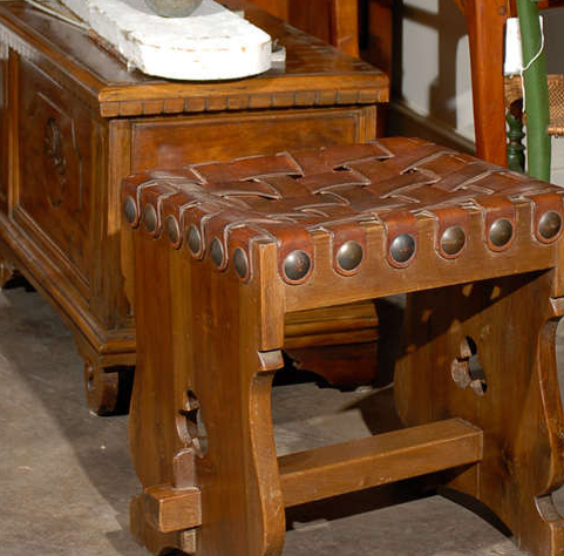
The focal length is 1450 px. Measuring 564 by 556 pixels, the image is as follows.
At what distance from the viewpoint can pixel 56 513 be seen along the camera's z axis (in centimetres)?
234

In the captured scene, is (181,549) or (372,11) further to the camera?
(372,11)

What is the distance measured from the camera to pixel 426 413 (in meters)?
2.42

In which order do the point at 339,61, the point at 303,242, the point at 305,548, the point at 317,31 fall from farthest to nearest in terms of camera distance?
the point at 317,31, the point at 339,61, the point at 305,548, the point at 303,242

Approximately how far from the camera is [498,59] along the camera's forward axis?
252cm

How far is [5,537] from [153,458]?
0.91 feet

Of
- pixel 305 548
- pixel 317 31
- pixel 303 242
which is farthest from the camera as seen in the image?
pixel 317 31

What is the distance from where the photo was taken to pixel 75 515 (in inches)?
91.7

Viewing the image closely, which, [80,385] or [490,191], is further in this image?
[80,385]

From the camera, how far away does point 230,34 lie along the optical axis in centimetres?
250

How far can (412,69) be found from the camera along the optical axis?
13.4 feet

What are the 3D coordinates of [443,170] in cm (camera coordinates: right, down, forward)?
(24, -16, 216)

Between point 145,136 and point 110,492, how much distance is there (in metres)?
0.60

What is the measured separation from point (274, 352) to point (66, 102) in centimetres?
104

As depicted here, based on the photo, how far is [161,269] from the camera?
207 centimetres

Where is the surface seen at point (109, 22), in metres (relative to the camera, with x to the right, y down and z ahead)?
(-0.31, -0.46, 2.63)

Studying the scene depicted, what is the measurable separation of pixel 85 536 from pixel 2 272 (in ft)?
3.85

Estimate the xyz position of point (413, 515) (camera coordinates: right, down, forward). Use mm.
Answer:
(211, 382, 2322)

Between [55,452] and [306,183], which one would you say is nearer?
[306,183]

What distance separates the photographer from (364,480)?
7.00ft

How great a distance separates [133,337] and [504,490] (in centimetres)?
75

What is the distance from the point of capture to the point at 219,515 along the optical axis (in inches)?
80.0

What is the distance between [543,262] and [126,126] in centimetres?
80
